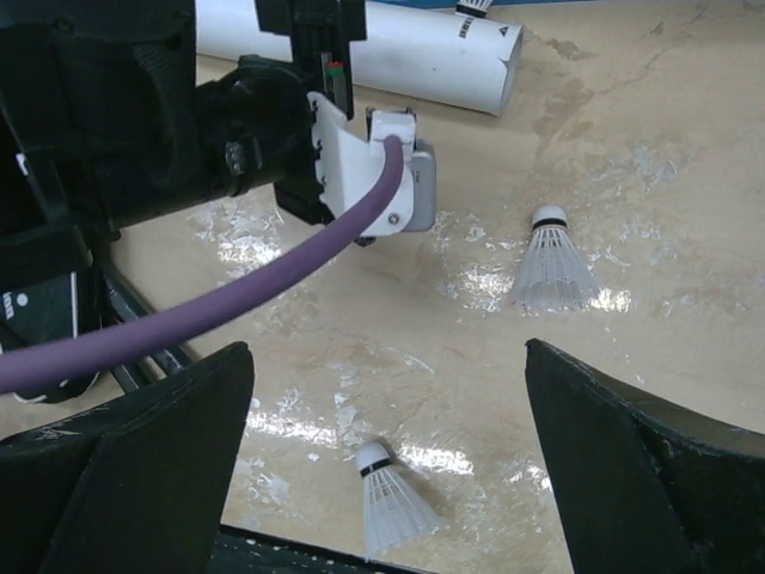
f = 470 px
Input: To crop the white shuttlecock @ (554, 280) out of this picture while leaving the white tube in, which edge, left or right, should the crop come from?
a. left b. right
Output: b
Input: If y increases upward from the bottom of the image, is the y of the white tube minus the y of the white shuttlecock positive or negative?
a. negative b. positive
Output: b
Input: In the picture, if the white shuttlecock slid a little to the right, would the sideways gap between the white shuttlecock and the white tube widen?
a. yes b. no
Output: a
